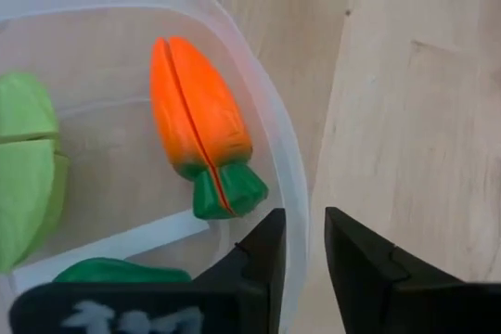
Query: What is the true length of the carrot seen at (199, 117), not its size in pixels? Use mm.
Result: 83 mm.
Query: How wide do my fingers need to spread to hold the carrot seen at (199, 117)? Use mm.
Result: 35 mm.
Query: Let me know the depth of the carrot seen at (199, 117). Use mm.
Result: 120 mm.
